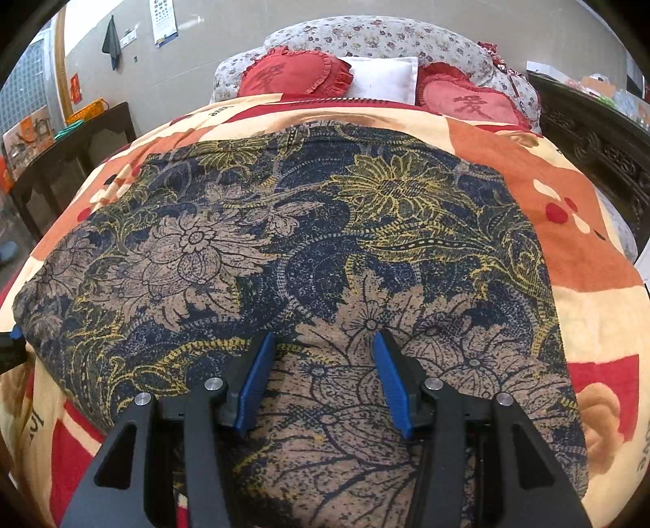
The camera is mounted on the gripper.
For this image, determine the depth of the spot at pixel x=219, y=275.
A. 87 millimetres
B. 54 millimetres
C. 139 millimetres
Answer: C. 139 millimetres
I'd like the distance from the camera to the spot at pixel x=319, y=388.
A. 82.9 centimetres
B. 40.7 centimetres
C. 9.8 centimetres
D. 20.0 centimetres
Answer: C. 9.8 centimetres
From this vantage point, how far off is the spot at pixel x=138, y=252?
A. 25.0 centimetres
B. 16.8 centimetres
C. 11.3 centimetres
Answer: B. 16.8 centimetres
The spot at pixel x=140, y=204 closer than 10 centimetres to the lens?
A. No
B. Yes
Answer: A. No
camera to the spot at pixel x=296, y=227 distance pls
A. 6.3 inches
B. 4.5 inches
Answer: A. 6.3 inches
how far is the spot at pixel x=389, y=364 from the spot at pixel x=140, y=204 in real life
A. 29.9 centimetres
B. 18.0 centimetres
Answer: A. 29.9 centimetres
